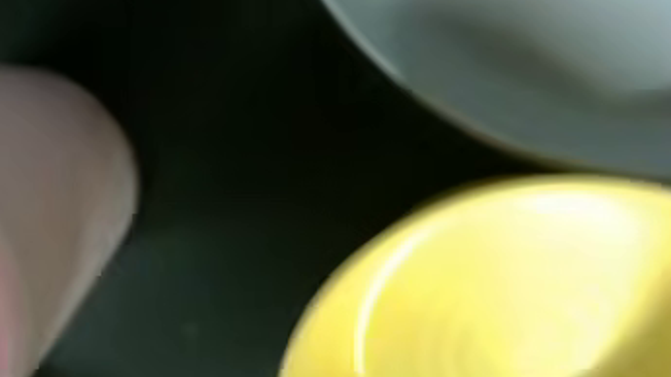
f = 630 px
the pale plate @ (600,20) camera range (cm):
15.8
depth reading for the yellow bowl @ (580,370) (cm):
17.5
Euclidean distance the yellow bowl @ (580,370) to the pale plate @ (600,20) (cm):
9.1
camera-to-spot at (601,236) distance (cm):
15.9
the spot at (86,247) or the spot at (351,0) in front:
spot at (86,247)
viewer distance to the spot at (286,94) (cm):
17.0
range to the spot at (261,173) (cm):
17.6
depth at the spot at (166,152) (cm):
17.7
